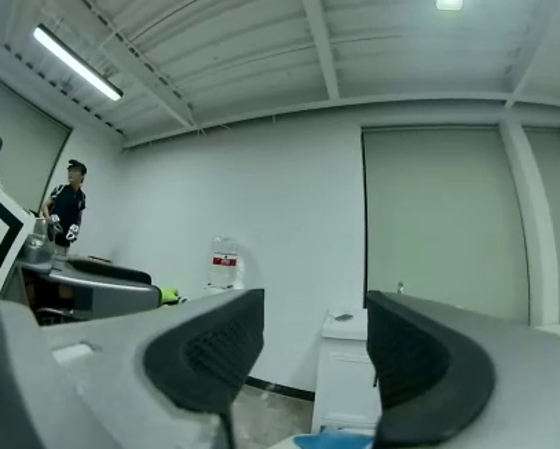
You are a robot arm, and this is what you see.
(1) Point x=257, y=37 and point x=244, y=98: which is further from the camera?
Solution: point x=244, y=98
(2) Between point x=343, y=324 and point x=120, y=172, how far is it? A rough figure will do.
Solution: 13 feet
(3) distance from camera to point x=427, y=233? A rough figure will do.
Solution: 5 feet
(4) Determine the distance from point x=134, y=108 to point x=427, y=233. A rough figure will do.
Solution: 12 feet
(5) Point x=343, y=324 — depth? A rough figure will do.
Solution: 4 feet
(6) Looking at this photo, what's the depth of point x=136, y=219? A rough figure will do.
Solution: 9 feet
